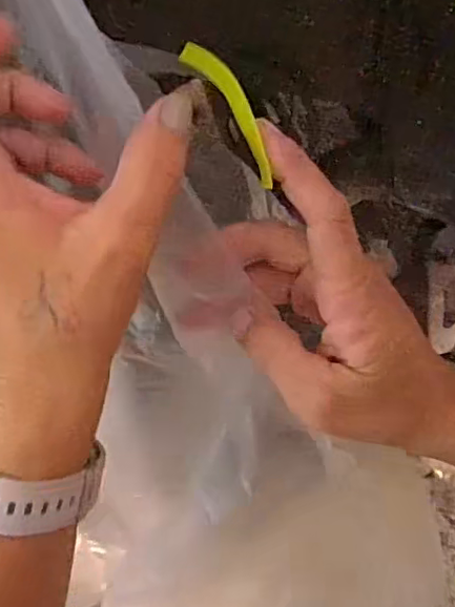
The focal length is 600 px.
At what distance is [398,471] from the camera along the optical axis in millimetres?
322

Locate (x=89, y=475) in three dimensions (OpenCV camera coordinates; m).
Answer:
(-0.055, 0.071, 0.266)

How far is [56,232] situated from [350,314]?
119 mm

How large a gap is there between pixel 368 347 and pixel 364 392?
2.0 centimetres

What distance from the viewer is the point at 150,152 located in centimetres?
23.0

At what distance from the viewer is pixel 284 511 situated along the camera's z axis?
0.36 metres

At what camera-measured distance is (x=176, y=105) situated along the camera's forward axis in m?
0.24

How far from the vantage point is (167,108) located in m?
0.24

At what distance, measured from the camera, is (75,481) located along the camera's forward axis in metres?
0.26

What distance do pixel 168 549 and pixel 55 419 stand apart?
0.24 m

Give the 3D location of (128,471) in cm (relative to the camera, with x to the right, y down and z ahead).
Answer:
(-7.1, 12.7, 48.3)

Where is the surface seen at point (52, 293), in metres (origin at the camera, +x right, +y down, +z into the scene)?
(-0.061, -0.004, 0.231)

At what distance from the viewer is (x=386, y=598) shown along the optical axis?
32.1 centimetres

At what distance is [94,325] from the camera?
0.24 meters

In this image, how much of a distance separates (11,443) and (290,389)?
11.0cm

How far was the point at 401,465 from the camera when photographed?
321 mm
